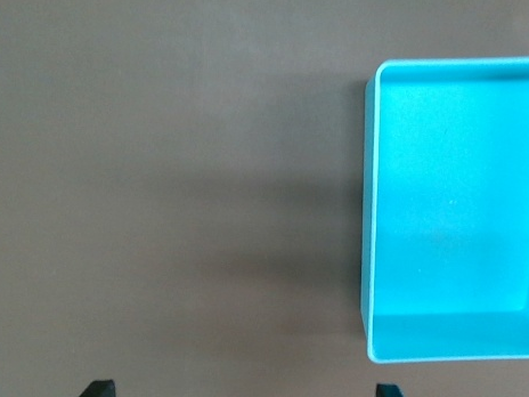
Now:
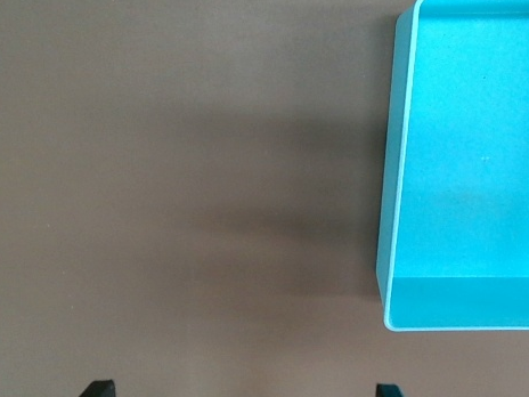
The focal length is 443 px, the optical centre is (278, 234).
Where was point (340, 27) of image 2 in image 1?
[317, 93]
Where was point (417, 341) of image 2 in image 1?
[404, 378]
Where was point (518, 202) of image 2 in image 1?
[486, 242]
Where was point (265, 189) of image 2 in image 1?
[254, 236]
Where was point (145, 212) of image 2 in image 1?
[144, 259]
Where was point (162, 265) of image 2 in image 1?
[160, 308]
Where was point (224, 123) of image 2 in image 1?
[216, 177]
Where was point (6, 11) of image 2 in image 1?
[27, 85]
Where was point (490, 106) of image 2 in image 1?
[453, 157]
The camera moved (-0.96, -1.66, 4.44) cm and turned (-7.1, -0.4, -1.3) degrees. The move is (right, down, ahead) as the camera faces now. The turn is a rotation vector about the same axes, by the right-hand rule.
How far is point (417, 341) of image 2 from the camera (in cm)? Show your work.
Same point in image 1: (404, 378)
Lens distortion: small
Corrected for the turn = (404, 378) rotated by (7.1, 0.4, 1.3) degrees = (401, 322)
Disparity in y = 322 − 341 = -19 px
Pixels from centre = 322 − 234 = 88 px
Depth = (focal length × move down − pixels from centre × move ahead) ÷ disparity = (443 × (-1.66) − 88 × 4.44) ÷ (-19) = (-735.38 − 390.72) ÷ (-19) = -1126.1 ÷ (-19) = 59.3 cm
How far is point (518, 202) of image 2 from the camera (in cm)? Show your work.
Same point in image 1: (486, 242)
Lens distortion: small
Corrected for the turn = (486, 242) rotated by (7.1, 0.4, 1.3) degrees = (491, 192)
Disparity in x = 491 − 518 = -27 px
Pixels from centre = 491 − 278 = 213 px
Depth = (focal length × move right − pixels from centre × move ahead) ÷ disparity = (443 × (-0.96) − 213 × 4.44) ÷ (-27) = (-425.28 − 945.72) ÷ (-27) = -1371 ÷ (-27) = 50.8 cm
